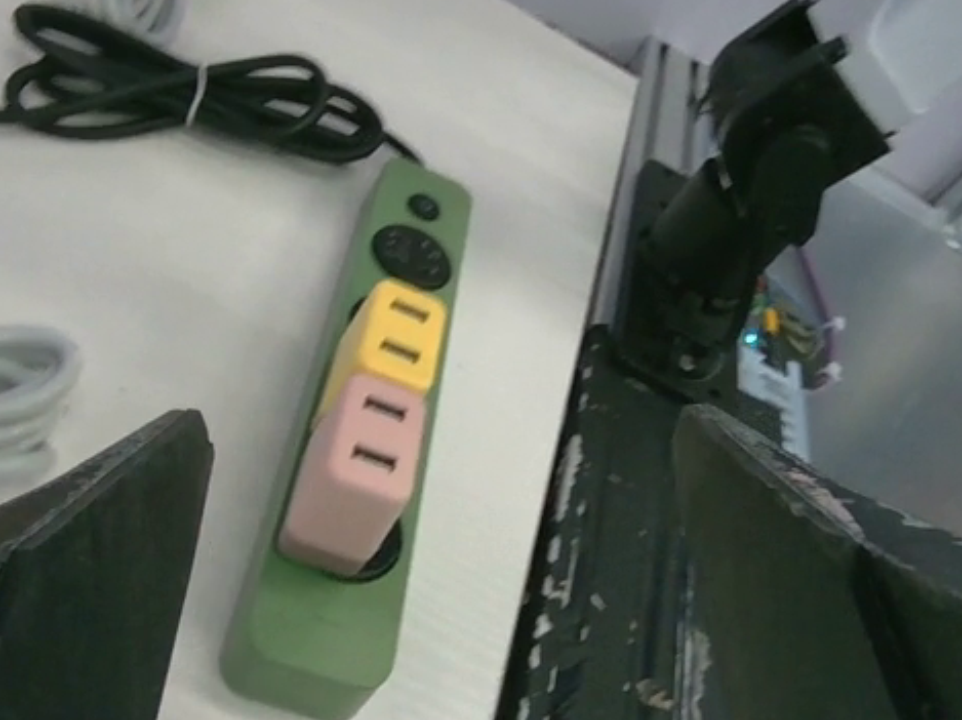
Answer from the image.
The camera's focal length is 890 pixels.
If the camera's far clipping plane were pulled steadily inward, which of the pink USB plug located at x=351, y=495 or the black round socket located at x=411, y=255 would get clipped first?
the black round socket
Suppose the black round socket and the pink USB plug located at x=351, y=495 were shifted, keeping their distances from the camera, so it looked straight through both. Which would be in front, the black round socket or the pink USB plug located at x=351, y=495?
the pink USB plug
